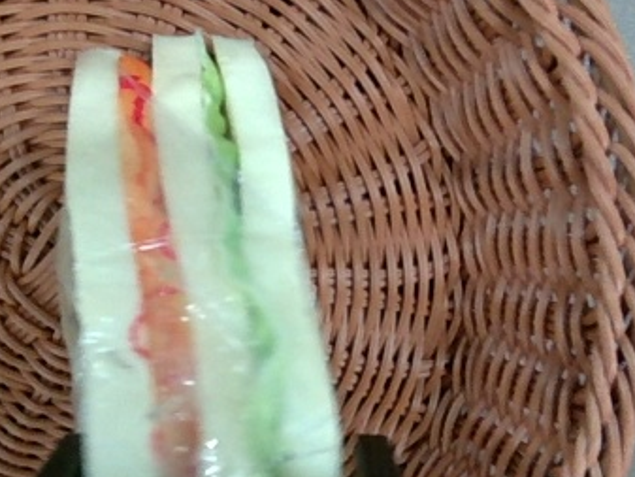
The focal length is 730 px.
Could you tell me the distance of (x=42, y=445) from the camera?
8.90 inches

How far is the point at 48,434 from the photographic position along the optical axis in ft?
0.737

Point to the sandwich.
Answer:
[189, 340]

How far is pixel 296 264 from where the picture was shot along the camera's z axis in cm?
15.2

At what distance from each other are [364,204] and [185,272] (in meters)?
0.076

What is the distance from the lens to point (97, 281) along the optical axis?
0.472 ft

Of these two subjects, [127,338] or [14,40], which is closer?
[127,338]

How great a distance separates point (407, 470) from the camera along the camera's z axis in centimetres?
22.1

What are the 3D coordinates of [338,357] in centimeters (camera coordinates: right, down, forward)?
(0.6, 3.5, 21.4)

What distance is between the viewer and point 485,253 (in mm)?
204

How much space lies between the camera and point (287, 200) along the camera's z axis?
0.517 feet

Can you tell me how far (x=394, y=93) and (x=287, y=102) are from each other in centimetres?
3.0

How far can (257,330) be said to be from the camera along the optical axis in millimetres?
144

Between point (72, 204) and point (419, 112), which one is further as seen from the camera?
point (419, 112)

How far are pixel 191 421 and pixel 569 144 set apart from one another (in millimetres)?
104

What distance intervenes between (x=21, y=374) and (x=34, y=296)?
2.5 centimetres

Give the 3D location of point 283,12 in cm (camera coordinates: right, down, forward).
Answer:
(-0.9, -6.2, 20.1)

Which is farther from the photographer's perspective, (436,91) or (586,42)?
(436,91)
